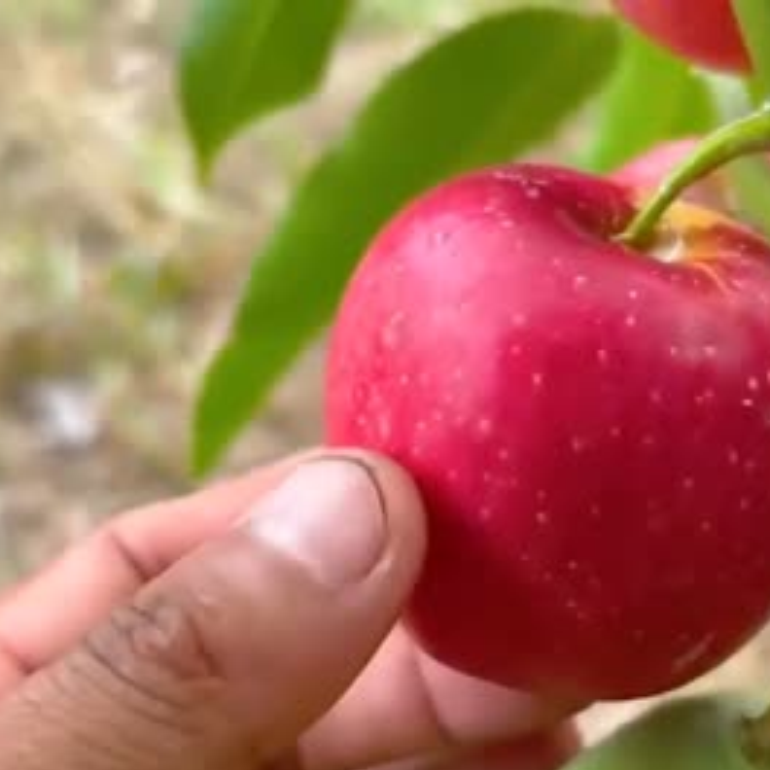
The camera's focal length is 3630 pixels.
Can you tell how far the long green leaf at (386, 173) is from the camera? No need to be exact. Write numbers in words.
Fifty-one centimetres.
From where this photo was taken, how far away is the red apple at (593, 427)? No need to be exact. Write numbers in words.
Thirty-eight centimetres.
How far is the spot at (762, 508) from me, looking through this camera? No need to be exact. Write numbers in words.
Thirty-nine centimetres.
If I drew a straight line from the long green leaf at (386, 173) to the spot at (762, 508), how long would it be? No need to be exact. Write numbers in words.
Fourteen centimetres.
